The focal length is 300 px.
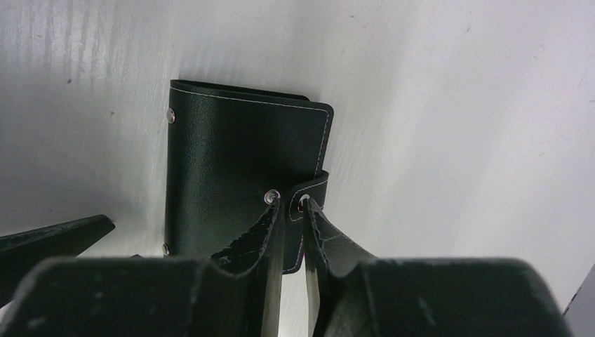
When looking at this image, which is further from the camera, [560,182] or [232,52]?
[560,182]

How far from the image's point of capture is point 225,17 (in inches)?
5.59

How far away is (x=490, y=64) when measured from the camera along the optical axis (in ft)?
0.637

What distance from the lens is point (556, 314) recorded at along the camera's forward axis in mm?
30

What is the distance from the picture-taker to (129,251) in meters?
0.169

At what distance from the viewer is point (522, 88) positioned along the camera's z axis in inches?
8.22

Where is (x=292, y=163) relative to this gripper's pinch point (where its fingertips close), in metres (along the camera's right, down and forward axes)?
(0.000, -0.020, 0.010)

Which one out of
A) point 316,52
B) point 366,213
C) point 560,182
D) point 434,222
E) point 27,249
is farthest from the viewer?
point 560,182

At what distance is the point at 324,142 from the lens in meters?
0.162

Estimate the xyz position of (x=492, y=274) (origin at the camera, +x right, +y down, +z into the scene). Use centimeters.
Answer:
(2.1, 1.1, 3.2)

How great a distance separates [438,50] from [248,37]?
0.113m

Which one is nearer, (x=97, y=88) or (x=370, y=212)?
(x=97, y=88)

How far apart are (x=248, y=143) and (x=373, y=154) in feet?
0.279

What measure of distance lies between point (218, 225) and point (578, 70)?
0.889 ft

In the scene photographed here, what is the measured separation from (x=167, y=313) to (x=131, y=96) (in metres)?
0.138

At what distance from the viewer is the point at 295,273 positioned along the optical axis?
0.208 meters

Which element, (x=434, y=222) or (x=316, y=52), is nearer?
(x=316, y=52)

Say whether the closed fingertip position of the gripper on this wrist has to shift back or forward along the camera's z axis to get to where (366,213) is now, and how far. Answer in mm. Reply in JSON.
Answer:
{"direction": "forward", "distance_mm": 58}

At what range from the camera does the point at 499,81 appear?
0.201 m

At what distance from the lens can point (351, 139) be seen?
0.603 ft

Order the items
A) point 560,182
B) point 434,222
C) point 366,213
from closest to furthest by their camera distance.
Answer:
point 366,213 → point 434,222 → point 560,182

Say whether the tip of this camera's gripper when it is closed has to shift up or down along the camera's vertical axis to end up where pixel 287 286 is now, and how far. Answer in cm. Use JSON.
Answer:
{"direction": "down", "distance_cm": 6.5}

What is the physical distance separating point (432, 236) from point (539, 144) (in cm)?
10.9

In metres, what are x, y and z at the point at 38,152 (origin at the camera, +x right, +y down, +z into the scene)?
(-0.119, -0.008, 0.139)

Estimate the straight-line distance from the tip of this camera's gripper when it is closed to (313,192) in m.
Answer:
0.021

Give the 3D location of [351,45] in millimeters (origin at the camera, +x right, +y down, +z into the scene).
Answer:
(30, -67, 164)

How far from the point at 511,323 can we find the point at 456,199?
8.74 inches
